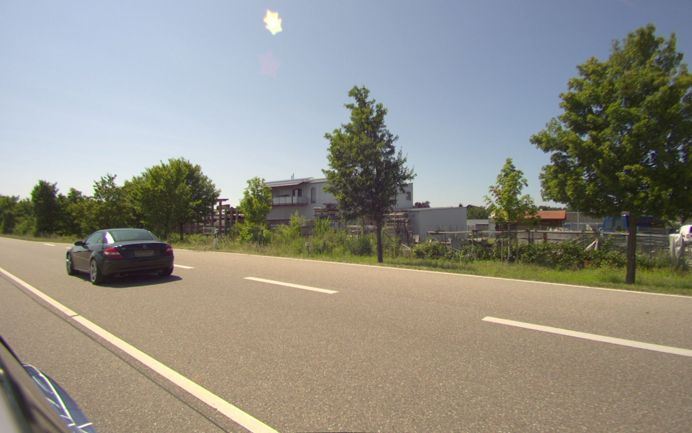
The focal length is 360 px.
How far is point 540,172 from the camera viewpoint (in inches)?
524

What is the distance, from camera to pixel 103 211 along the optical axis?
32.6 meters

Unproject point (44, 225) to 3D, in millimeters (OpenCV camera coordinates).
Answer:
(-30692, 1053, 37218)

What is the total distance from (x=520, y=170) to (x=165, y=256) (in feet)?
57.1

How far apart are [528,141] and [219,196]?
31893 millimetres

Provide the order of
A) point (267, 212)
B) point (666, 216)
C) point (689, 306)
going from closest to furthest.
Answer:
point (689, 306)
point (666, 216)
point (267, 212)

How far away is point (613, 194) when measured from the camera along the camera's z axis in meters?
10.5

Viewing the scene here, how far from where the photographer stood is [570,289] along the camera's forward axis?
730 cm

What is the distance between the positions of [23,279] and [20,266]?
4326mm

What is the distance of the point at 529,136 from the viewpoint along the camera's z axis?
40.3 feet

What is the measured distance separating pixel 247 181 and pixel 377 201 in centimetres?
1053

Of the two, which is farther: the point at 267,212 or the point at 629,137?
the point at 267,212

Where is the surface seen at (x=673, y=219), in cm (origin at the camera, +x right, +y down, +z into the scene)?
(899, 11, 970)

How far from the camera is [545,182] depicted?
44.9 feet

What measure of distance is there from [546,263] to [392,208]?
8714 mm

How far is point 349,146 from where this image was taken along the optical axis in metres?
16.8

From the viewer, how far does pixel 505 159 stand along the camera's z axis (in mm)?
18703

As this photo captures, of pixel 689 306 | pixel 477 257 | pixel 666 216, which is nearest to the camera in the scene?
pixel 689 306

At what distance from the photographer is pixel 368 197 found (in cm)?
1664

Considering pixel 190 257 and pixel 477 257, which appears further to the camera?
pixel 477 257

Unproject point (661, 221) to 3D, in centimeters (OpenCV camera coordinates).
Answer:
(921, 17, 1031)

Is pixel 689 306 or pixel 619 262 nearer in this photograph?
pixel 689 306

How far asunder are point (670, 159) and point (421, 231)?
3755 cm
